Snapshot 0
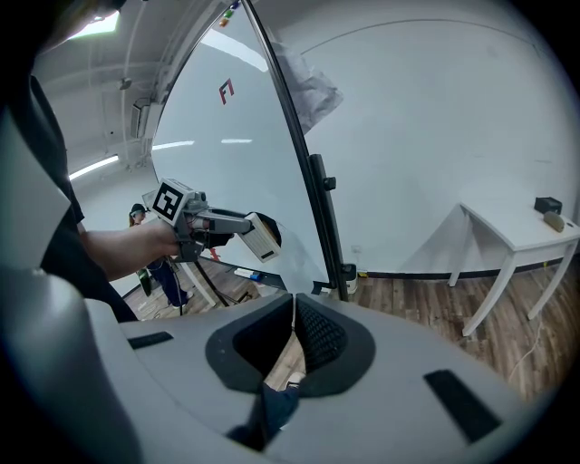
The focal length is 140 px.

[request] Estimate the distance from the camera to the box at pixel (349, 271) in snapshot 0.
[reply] 0.306m
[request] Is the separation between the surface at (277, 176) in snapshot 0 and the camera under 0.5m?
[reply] yep
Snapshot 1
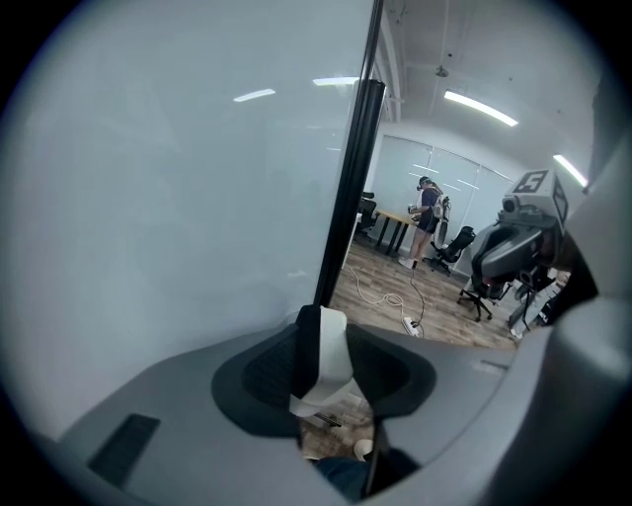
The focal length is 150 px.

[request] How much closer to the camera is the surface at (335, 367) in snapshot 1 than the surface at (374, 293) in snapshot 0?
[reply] 1.020m
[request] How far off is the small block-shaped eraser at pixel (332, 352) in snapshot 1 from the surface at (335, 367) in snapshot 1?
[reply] 0.010m
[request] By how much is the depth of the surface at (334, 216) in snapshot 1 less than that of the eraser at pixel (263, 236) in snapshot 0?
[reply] 0.140m
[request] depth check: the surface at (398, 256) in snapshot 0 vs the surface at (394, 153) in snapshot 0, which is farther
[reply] the surface at (398, 256) in snapshot 0
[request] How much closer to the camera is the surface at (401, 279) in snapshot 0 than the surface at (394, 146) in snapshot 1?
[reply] 1.583m
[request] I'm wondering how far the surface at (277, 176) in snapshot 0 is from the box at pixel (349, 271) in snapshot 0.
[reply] 0.276m
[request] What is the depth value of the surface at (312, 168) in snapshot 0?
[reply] 0.230m
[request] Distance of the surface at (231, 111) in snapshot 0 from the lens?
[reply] 0.260m
